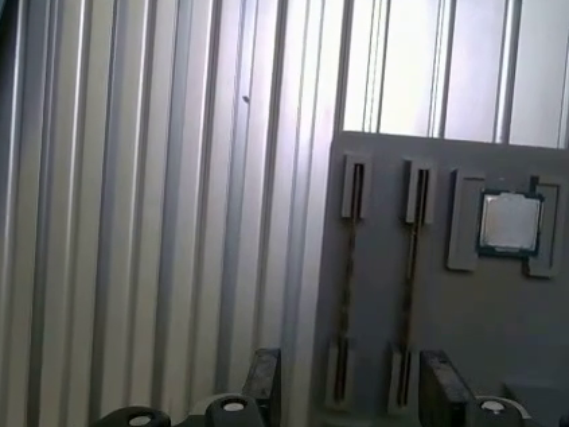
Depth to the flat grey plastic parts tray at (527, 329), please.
Roughly 0.311 meters from the viewpoint.

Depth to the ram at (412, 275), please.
Roughly 0.312 meters from the viewpoint.

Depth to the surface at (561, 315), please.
Roughly 0.309 meters from the viewpoint.

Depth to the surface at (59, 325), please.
Roughly 0.343 meters from the viewpoint.

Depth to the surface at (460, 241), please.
Roughly 0.302 meters from the viewpoint.

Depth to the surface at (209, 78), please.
Roughly 0.325 meters from the viewpoint.

